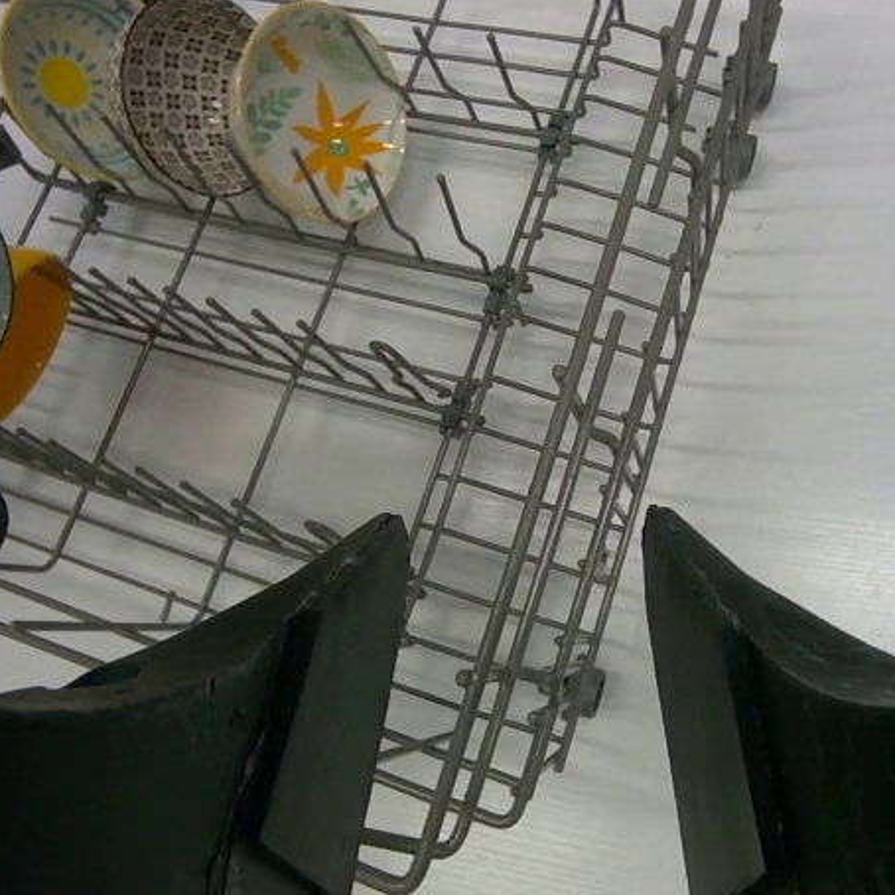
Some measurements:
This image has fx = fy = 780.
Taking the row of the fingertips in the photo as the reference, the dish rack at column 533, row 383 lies above it.
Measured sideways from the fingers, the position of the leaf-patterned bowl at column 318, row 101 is 139 mm left.
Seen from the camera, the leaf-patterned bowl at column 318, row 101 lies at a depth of 484 mm.
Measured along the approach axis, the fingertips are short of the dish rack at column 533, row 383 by 233 mm.
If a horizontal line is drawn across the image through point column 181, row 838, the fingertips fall above it.
